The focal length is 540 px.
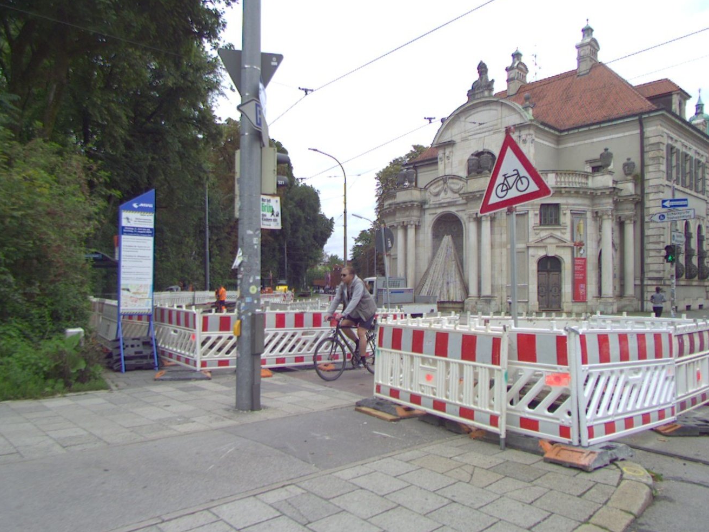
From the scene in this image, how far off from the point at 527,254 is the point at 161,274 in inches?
1036

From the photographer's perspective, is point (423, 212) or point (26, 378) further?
point (423, 212)

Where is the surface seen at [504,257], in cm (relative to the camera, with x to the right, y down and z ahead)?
(901, -46, 3347)

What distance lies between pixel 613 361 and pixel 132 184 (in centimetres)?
3692

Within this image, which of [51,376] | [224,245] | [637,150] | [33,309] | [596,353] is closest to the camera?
[596,353]

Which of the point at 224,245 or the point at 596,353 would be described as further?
the point at 224,245

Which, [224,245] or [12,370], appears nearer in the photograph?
[12,370]

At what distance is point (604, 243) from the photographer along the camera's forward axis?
34401 millimetres

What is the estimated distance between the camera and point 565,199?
1285 inches

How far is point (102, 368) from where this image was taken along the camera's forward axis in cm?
858

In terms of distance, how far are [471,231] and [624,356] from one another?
96.0 ft

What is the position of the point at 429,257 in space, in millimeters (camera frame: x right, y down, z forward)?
(5055, -515, 37152)

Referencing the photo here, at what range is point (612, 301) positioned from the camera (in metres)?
32.9

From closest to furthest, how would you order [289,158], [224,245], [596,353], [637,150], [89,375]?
[596,353], [289,158], [89,375], [637,150], [224,245]

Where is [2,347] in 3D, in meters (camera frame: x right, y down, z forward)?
(-5.10, 1.13, 7.39)

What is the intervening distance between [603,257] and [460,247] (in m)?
8.77

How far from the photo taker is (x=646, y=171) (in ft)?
118

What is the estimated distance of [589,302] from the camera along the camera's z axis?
33.2m

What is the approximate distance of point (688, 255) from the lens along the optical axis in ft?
126

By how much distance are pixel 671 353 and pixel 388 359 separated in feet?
9.82

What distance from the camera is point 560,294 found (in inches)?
1291

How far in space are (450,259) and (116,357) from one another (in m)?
28.4

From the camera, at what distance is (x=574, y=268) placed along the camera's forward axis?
32.6m
